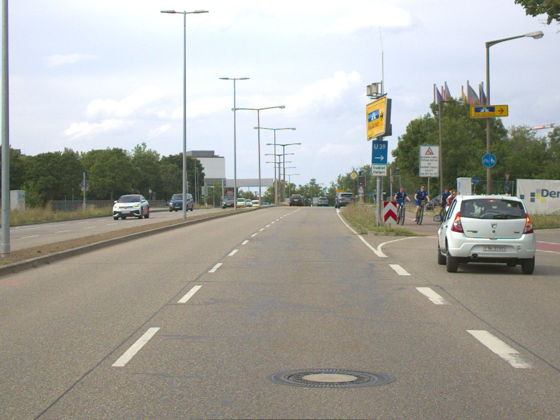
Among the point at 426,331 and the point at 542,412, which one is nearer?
the point at 542,412

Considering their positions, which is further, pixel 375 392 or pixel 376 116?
pixel 376 116

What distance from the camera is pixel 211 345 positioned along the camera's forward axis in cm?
1211

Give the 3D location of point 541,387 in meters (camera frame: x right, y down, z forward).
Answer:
(2.09, 1.41, 9.57)

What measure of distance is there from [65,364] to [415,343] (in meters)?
3.74

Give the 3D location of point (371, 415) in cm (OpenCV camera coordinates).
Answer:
(63, 141, 830)

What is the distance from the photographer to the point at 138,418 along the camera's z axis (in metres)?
8.17

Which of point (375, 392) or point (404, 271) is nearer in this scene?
point (375, 392)

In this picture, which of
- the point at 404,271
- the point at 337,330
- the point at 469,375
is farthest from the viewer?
the point at 404,271

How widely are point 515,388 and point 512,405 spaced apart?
2.19 feet

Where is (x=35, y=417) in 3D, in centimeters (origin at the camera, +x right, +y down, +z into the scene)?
(-166, 140, 816)

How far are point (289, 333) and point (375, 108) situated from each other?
109 ft

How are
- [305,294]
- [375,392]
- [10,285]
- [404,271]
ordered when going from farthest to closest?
[404,271] → [10,285] → [305,294] → [375,392]

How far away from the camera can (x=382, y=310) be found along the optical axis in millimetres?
16021

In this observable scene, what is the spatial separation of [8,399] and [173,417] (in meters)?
1.47

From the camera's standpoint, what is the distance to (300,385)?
383 inches

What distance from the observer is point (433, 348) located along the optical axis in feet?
39.5

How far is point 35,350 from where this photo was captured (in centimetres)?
1169

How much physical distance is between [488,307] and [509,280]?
5.48 metres

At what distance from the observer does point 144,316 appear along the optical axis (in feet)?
49.2

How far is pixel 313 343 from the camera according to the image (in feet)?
40.5

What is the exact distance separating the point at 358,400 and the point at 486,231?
14.2m

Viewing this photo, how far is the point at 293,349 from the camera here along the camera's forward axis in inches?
466
